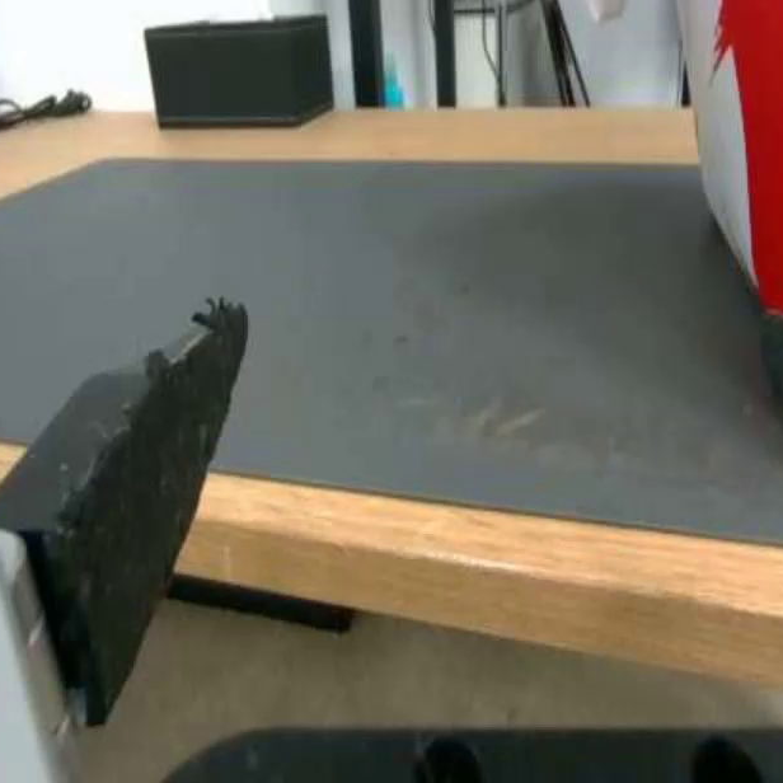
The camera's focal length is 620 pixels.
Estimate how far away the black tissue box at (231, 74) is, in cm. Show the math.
True size ≈ 22.5 cm
Edge pixels: (151, 80), (329, 68)
Apparent size = √((329 − 151)² + (80 − 68)²) = 178 px
Depth = focal length × true size / apparent size = 620 × 22.5 / 178 = 78.4 cm
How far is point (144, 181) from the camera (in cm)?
59.5
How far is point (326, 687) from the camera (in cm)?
113.7
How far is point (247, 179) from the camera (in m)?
0.58
